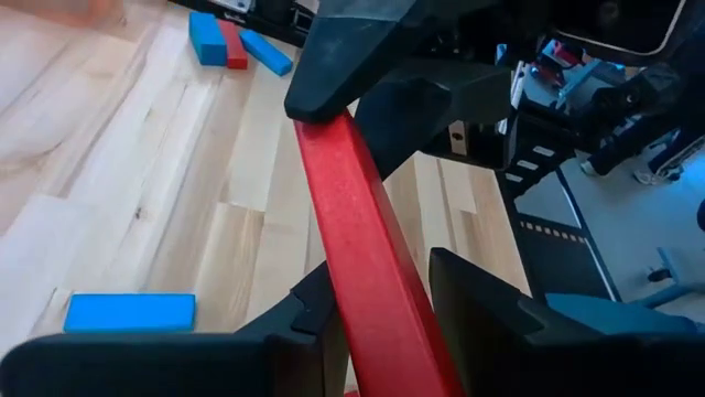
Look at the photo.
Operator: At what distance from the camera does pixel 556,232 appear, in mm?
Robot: approx. 1785 mm
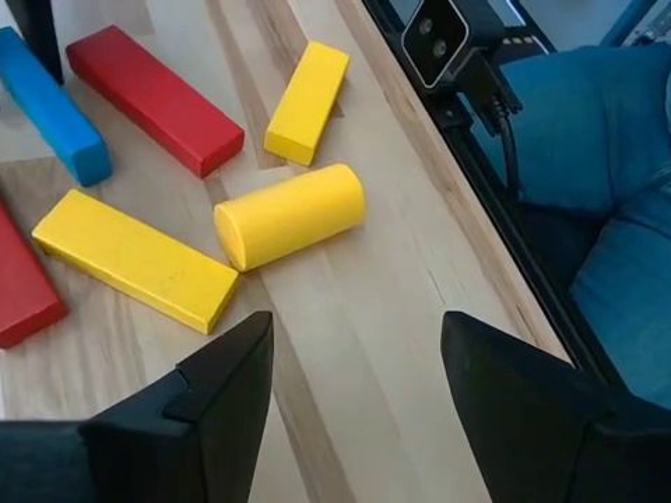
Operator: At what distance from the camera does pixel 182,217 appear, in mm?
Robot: approx. 199 mm
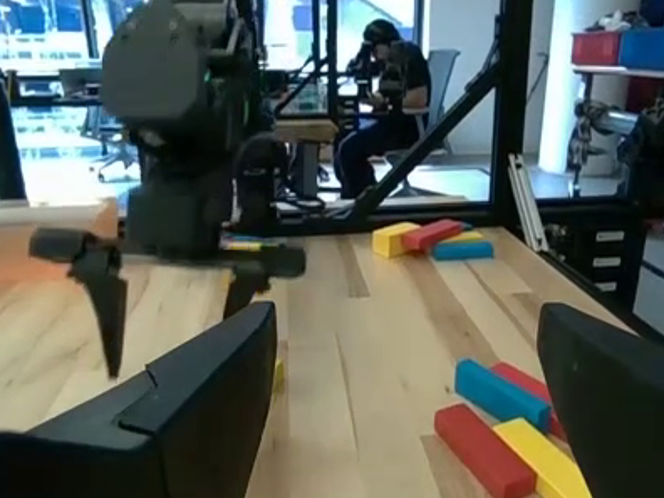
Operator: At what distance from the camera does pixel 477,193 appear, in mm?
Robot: approx. 929 mm
